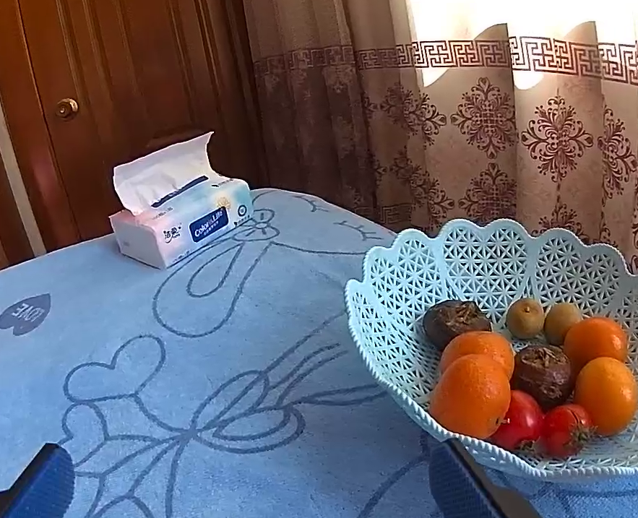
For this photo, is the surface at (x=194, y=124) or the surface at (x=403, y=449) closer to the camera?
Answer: surface at (x=403, y=449)
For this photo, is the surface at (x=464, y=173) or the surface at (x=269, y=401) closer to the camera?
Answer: surface at (x=269, y=401)
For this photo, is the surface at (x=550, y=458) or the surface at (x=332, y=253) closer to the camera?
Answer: surface at (x=550, y=458)
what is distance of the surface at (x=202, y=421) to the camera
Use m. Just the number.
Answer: 0.227
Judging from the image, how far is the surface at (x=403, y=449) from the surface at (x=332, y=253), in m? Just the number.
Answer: 0.215
